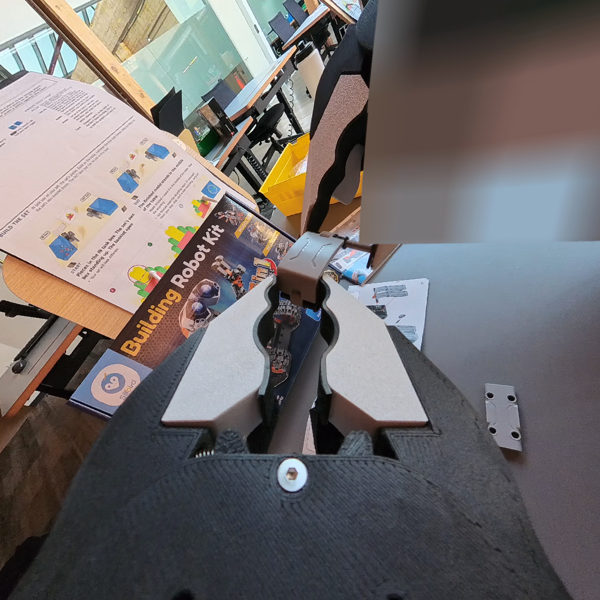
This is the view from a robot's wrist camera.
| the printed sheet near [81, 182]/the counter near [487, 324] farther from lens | the printed sheet |
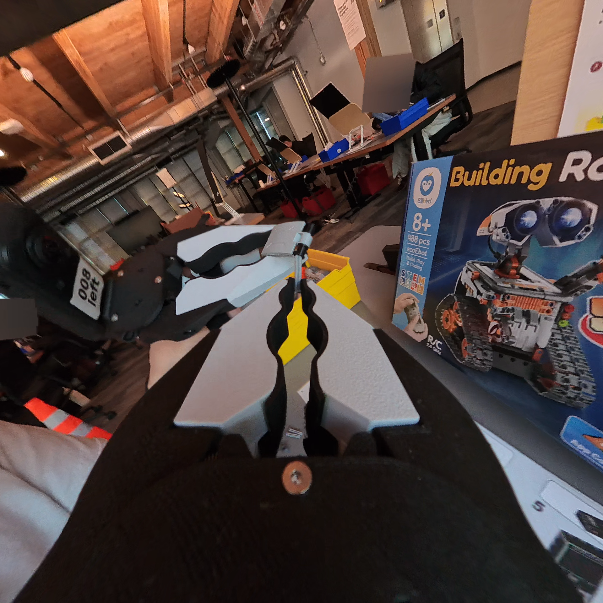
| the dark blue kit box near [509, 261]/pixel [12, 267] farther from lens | the dark blue kit box near [509, 261] |
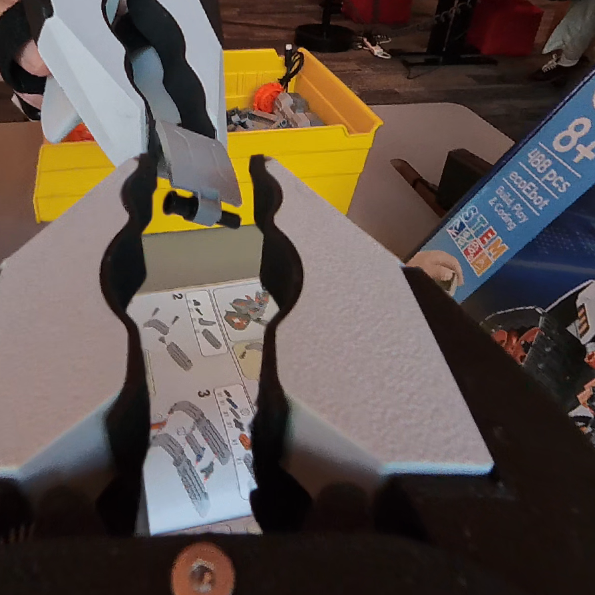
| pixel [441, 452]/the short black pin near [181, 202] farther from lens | the short black pin near [181, 202] |
